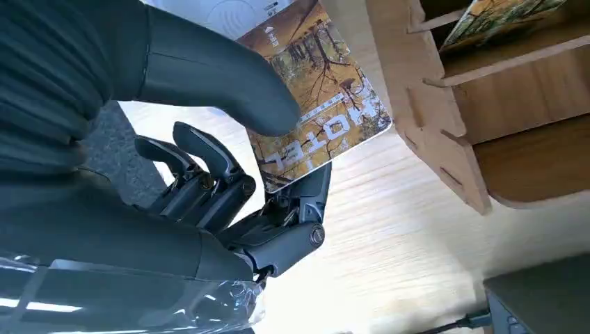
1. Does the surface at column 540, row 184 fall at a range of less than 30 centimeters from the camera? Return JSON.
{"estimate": true}
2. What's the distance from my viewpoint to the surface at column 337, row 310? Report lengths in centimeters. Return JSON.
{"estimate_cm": 33.6}
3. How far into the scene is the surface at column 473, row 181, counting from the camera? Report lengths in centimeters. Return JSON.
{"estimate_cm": 14.5}
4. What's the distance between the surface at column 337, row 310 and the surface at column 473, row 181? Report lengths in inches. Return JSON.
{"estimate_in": 9.8}
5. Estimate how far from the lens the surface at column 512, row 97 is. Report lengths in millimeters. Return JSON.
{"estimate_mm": 242}
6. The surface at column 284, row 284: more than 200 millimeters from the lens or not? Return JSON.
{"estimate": true}
